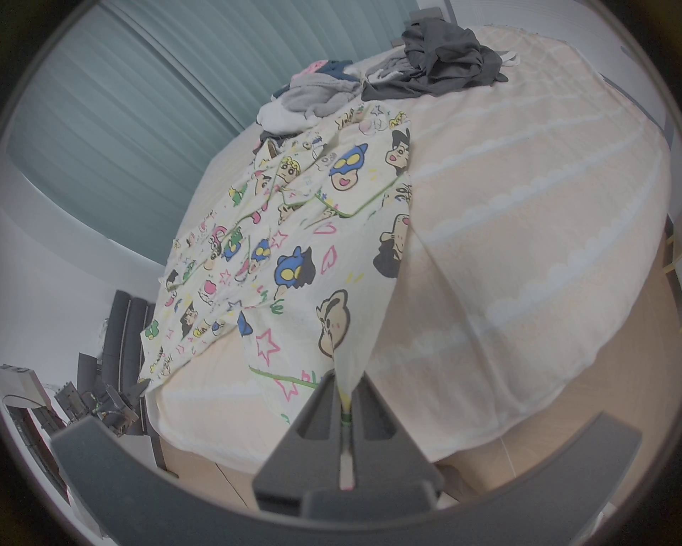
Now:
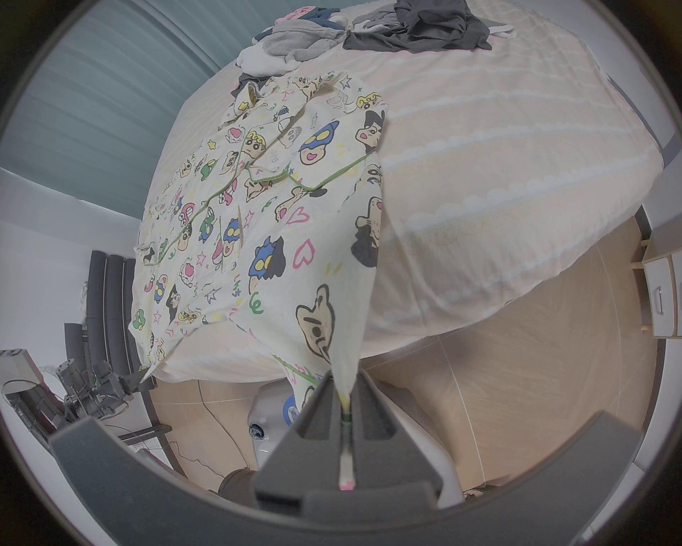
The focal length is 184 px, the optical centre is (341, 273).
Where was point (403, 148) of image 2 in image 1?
[461, 207]
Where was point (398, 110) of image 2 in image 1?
[441, 159]
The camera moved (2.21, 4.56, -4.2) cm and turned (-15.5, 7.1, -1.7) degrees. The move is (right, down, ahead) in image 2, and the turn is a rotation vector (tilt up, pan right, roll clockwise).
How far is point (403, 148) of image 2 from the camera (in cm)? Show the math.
Match in image 1: (461, 207)
Lens distortion: too large to triangulate
Depth ≈ 17.2 cm
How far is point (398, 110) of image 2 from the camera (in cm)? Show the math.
Match in image 1: (441, 159)
Lens distortion: too large to triangulate
Depth ≈ 18.3 cm
